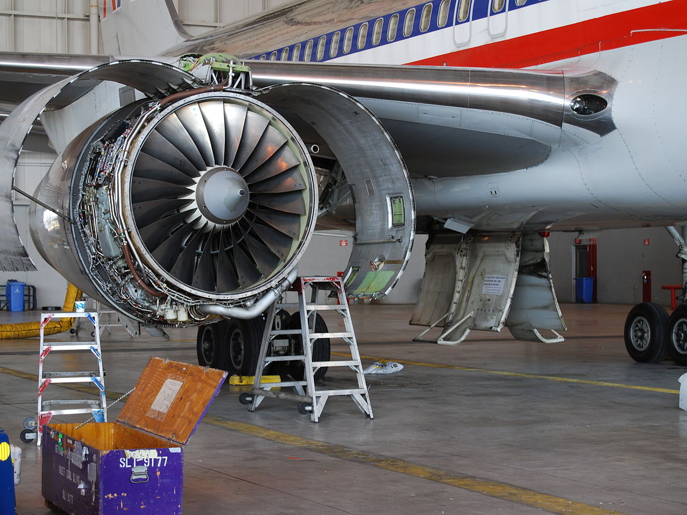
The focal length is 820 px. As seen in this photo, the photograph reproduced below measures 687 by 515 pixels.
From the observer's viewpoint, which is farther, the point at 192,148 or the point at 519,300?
the point at 519,300

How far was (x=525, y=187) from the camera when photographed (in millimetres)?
7458

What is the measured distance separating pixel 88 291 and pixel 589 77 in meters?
4.28

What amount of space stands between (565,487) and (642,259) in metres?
24.8

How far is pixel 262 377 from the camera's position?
765cm

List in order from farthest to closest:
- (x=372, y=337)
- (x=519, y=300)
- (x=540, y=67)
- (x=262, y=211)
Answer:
1. (x=372, y=337)
2. (x=519, y=300)
3. (x=540, y=67)
4. (x=262, y=211)

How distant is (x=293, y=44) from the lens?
11.2 m

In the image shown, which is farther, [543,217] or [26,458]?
[543,217]

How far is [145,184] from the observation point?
567 cm

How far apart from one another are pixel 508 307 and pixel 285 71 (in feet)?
14.1

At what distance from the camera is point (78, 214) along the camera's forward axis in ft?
18.1

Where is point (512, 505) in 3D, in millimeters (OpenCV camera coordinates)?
(838, 1232, 4069)

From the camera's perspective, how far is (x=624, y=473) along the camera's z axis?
4774 mm

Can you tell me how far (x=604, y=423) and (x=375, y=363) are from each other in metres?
3.79

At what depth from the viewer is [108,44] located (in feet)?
54.9

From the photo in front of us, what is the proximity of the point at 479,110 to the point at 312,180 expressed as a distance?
1670 millimetres

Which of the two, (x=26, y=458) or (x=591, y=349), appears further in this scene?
(x=591, y=349)

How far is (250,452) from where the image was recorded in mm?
5355

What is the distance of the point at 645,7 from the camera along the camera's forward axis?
262 inches

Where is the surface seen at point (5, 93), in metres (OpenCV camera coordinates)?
(-2.87, -1.39, 6.92)

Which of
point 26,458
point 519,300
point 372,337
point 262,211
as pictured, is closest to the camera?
point 26,458

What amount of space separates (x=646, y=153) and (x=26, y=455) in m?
5.10

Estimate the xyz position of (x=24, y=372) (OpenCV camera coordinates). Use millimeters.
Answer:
(-3832, 1385, 9799)
